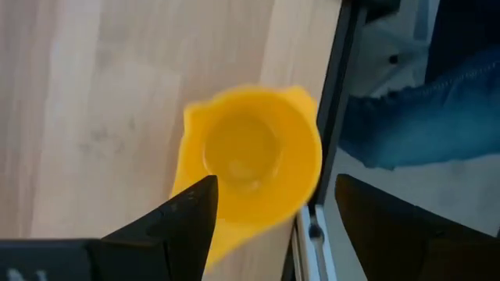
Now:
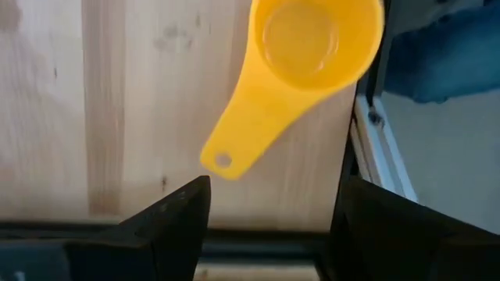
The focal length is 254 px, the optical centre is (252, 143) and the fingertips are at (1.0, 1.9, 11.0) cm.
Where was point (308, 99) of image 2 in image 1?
[244, 233]
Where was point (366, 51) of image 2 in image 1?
[309, 181]
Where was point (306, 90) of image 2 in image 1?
[242, 225]
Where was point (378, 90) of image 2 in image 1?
[321, 199]
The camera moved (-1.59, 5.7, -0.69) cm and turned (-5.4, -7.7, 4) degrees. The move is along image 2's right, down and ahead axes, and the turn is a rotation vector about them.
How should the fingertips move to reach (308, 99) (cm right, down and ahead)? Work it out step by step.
Same point in image 1: (244, 233)
Lens distortion: small
Without the rotation = (244, 233) rotated by (5.4, 7.7, -4) degrees = (283, 206)
Shift in y = 206 − 99 = 107 px
Pixels from centre = 206 − 143 = 63 px
Depth = (focal length × move down − pixels from centre × move ahead) / shift = (254 × 5.7 − 63 × (-0.69)) / 107 = (1447.8 − (-43.47)) / 107 = 1491.27 / 107 = 13.9 cm
Right of the camera = (x − centre x) × depth / focal length = (308 − 252) × 13.9 / 254 = 3.1 cm
Down from the camera = (y − centre y) × depth / focal length = (99 − 143) × 13.9 / 254 = -2.4 cm
From the fingertips = (right, down, depth) − fingertips = (3.1, -2.4, 13.9) − (1.0, 1.9, 11.0) = (2.1, -4.3, 2.9) cm
Between the fingers? no
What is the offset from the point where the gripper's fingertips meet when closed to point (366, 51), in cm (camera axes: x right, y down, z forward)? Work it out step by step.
Same point in image 1: (309, 181)
Lens distortion: small
Without the rotation = (309, 181) rotated by (5.4, 7.7, -4) degrees = (347, 152)
Shift in y = 152 − 51 = 101 px
Pixels from centre = 152 − 143 = 9 px
Depth = (focal length × move down − pixels from centre × move ahead) / shift = (254 × 5.7 − 9 × (-0.69)) / 101 = (1447.8 − (-6.21)) / 101 = 1454.01 / 101 = 14.4 cm
Right of the camera = (x − centre x) × depth / focal length = (366 − 252) × 14.4 / 254 = 6.5 cm
Down from the camera = (y − centre y) × depth / focal length = (51 − 143) × 14.4 / 254 = -5.2 cm
From the fingertips = (right, down, depth) − fingertips = (6.5, -5.2, 14.4) − (1.0, 1.9, 11.0) = (5.5, -7.1, 3.4) cm
Between the fingers? no
